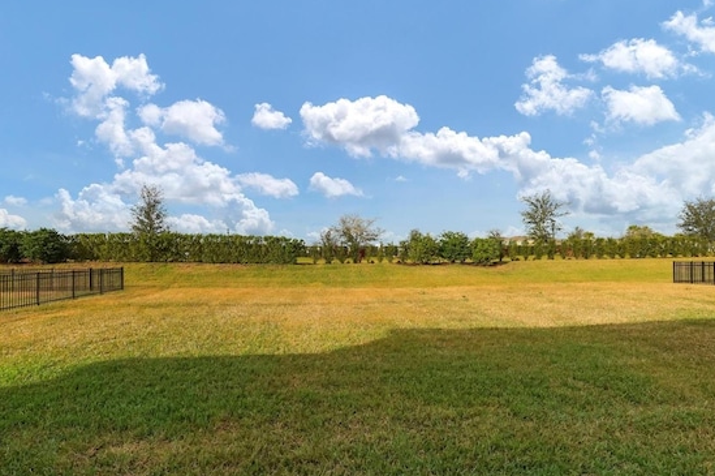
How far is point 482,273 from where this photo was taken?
922 inches

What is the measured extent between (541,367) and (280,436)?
10.8ft

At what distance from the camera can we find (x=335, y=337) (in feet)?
22.6

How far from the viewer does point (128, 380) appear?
14.8 ft

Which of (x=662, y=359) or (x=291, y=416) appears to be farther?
(x=662, y=359)

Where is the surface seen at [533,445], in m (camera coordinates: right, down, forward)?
(1.21, 1.43, 3.01)

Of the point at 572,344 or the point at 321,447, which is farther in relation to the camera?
the point at 572,344

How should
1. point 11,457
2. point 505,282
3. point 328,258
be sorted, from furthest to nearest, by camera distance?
1. point 328,258
2. point 505,282
3. point 11,457

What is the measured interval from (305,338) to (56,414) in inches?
144

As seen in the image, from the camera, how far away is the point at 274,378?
456 cm

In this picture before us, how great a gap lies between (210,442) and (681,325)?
8397mm

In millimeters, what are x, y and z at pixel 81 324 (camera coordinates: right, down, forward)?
(-5314, 1663, 8179)

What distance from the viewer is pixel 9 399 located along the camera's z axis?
3888mm

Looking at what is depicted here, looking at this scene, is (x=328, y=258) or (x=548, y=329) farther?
(x=328, y=258)

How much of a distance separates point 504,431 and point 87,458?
114 inches

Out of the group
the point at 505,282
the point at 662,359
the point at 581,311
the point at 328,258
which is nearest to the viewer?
the point at 662,359

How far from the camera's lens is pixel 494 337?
6.87 metres

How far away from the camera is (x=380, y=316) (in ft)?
30.2

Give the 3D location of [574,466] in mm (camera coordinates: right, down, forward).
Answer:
(1363, 1435, 2748)

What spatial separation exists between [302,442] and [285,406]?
77cm

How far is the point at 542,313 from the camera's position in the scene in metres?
9.55

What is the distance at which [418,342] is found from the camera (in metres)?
6.50

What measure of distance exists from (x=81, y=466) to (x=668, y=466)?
3.71 meters
